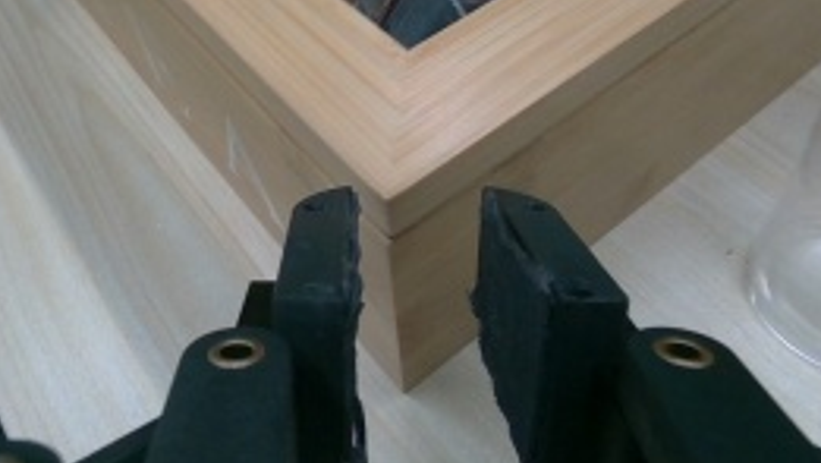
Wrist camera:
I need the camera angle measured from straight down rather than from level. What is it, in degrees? around 32°
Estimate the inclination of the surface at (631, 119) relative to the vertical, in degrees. around 0°
